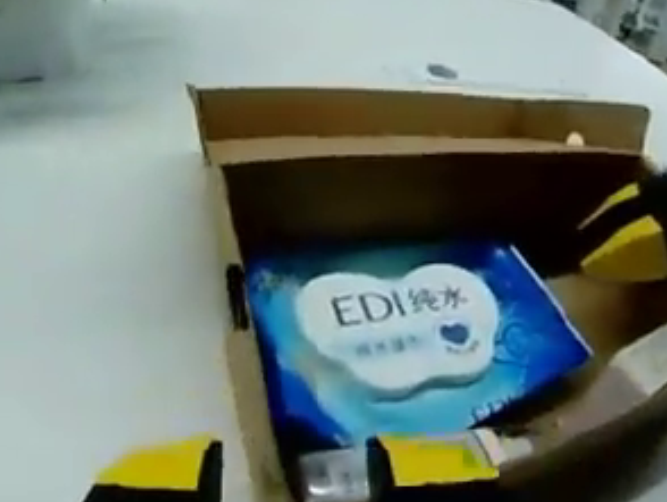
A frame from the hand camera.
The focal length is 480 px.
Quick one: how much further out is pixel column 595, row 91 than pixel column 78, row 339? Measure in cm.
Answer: 38.3
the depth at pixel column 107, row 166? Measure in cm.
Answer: 33.6
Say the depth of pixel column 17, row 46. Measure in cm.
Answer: 38.9
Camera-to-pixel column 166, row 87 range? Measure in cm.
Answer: 43.7
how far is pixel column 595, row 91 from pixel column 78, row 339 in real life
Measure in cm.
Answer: 71.3
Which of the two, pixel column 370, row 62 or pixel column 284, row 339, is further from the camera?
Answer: pixel column 370, row 62
